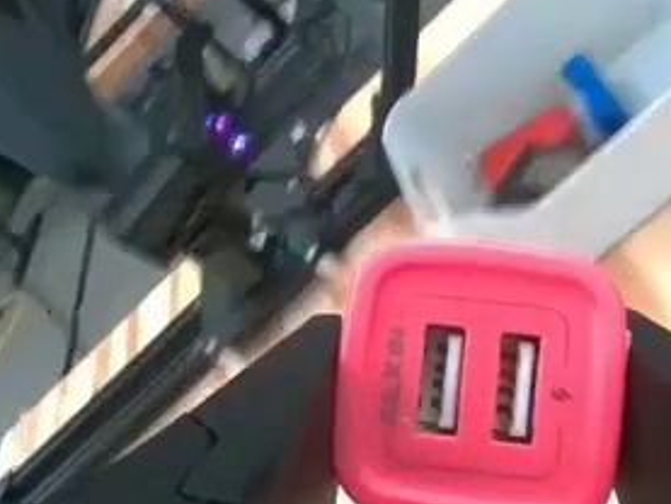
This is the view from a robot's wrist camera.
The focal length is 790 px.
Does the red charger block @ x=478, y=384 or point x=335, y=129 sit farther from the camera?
point x=335, y=129
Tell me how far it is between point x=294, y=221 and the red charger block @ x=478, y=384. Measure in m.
about 0.535 meters
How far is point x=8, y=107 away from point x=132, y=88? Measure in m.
about 1.988 meters
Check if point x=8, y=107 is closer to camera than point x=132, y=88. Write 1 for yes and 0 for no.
1
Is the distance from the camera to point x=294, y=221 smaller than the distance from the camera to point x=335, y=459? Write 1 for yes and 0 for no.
0
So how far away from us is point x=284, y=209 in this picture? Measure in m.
about 0.634 meters
